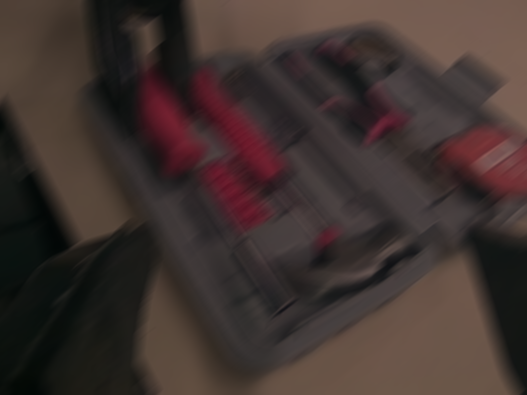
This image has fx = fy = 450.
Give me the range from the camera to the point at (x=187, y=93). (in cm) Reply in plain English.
Close to 25.2 centimeters.
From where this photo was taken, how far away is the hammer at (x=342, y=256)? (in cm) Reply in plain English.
It's 22.0 centimeters away.
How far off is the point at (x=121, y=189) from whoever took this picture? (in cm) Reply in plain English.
I'd estimate 24.4 centimeters.
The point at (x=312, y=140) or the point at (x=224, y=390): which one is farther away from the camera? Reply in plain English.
The more distant is the point at (x=312, y=140).
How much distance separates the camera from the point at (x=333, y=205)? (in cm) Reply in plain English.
Estimated at 24.5 centimeters.
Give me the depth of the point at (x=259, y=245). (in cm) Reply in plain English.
It's roughly 21.9 centimeters from the lens.
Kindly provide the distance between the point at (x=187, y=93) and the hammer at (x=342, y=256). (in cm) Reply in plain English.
Looks like 12.2 centimeters.
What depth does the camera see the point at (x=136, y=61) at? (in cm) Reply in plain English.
Approximately 23.1 centimeters.
